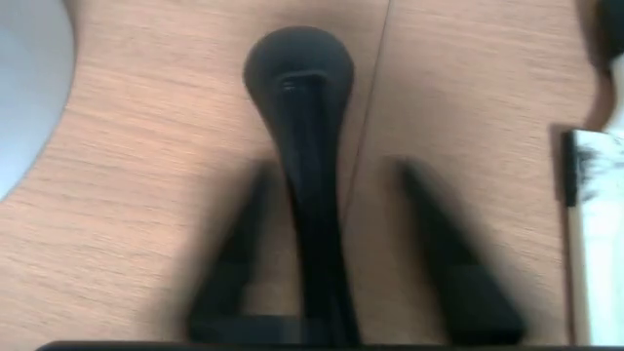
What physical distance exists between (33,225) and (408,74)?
182mm

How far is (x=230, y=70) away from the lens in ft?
0.507

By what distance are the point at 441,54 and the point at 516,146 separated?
60mm

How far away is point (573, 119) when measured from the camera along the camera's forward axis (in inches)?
5.74

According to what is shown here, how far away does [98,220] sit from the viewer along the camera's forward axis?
134 millimetres

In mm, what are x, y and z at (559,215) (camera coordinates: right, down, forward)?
(105, 17, 134)

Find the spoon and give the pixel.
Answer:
[296, 67]

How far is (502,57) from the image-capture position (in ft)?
0.535

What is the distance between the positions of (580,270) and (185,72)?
0.606ft

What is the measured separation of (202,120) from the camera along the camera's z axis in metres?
0.148

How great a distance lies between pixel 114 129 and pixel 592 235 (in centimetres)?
20.2

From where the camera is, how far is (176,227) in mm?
132

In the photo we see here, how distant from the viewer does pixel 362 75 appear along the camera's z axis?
16.0 cm

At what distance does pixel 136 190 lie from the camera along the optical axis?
0.138m

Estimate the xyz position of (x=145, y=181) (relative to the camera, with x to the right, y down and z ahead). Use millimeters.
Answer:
(-72, 3, 139)
